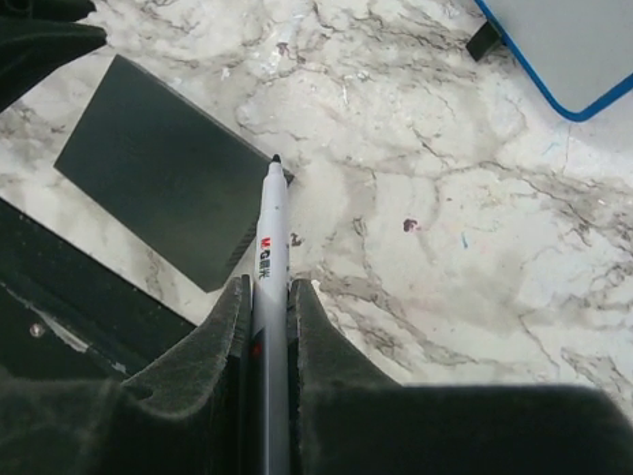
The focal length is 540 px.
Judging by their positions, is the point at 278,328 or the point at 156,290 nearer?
the point at 278,328

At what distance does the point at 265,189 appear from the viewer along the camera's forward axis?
6.87 inches

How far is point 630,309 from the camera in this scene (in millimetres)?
323

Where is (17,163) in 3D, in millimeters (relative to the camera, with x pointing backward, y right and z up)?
(-437, -252, 63)

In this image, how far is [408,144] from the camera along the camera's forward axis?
0.353 metres

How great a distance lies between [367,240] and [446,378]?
0.103 m

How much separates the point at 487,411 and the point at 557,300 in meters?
0.331

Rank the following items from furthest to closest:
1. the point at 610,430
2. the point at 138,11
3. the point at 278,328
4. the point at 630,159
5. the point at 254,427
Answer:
the point at 138,11 → the point at 630,159 → the point at 278,328 → the point at 254,427 → the point at 610,430

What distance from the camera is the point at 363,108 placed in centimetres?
36.0

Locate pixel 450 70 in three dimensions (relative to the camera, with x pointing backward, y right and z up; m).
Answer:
(-0.344, 0.086, 0.108)

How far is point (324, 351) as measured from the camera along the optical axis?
0.312 ft

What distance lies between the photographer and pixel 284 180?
0.180 meters

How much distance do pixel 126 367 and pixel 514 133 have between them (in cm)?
32.9

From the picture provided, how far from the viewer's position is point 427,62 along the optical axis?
34.8cm

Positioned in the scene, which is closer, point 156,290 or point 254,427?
point 254,427

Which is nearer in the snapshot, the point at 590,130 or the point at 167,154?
the point at 590,130

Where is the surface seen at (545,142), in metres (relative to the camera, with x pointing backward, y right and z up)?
(-0.331, 0.141, 0.059)

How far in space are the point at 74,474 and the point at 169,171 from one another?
0.354 m

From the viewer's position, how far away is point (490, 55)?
337mm

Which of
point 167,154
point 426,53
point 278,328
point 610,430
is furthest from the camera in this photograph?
point 167,154

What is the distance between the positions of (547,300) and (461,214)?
0.074 meters

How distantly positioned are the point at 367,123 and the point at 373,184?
41 mm

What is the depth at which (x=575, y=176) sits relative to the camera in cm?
32.8
